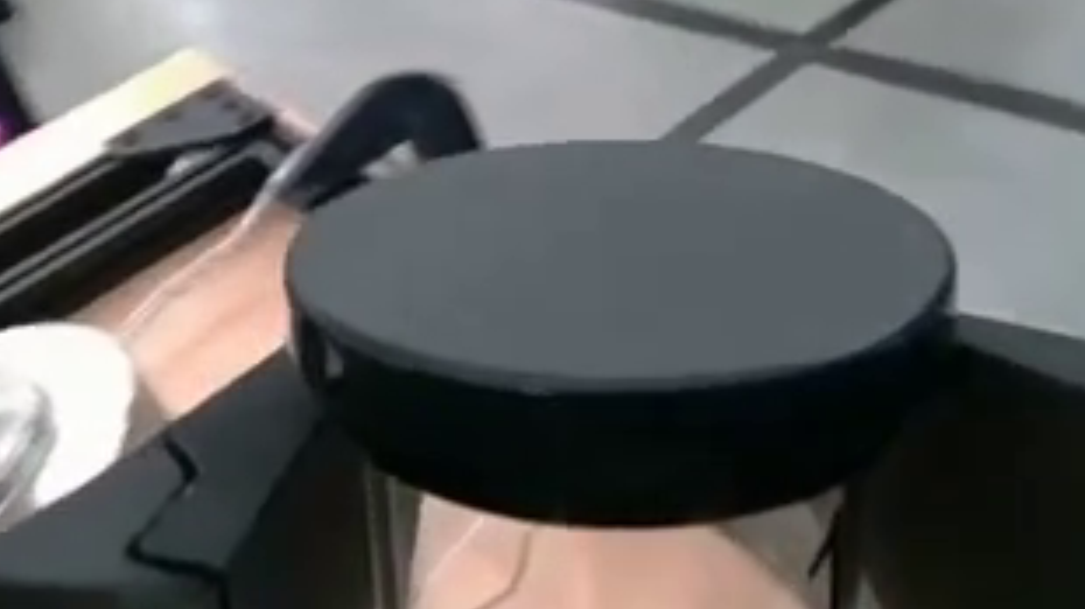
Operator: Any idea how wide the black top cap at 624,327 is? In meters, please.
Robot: About 0.044 m across.
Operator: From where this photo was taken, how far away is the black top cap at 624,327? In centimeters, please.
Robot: Its depth is about 7.4 cm.
